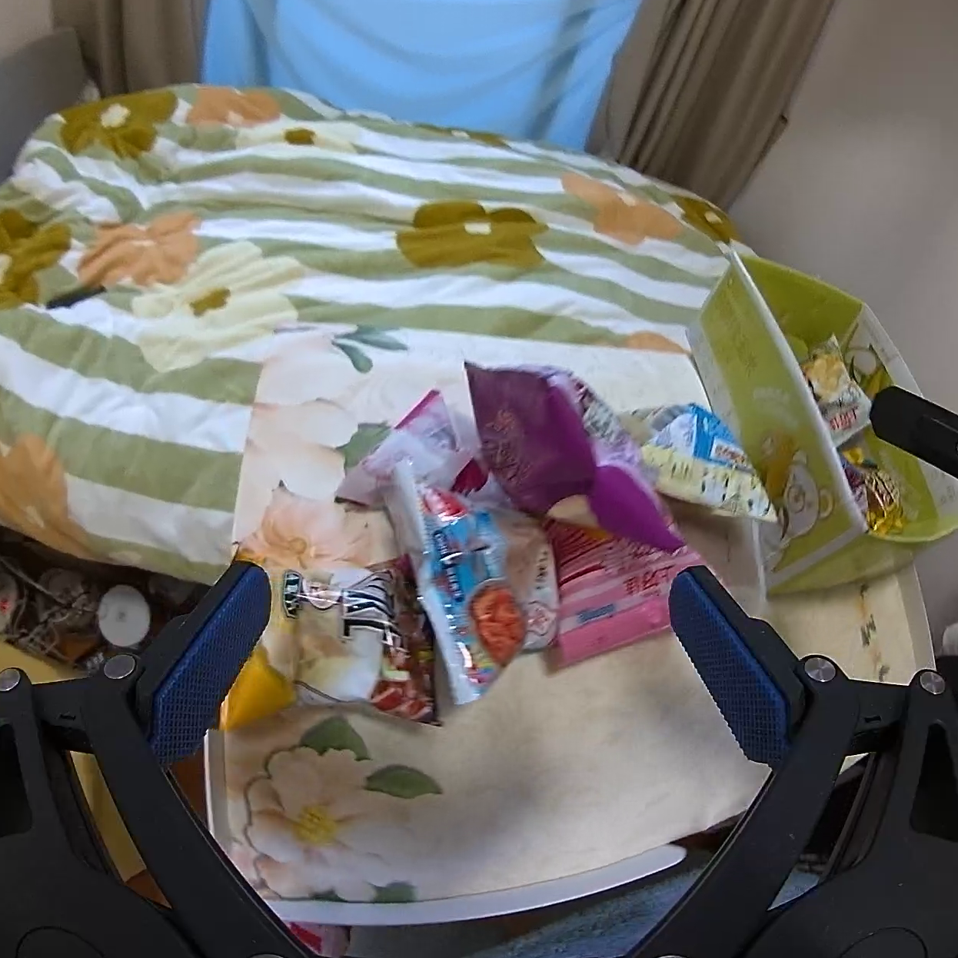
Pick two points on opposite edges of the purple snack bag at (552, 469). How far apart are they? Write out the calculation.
True size ≈ 7.1 cm
Endpoints: (511, 499), (619, 423)
Apparent size = sqrt((619 - 511)^2 + (499 - 423)^2) = 132 px
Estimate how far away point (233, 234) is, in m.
0.692
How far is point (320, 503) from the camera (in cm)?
30.1
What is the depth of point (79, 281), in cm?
55.3
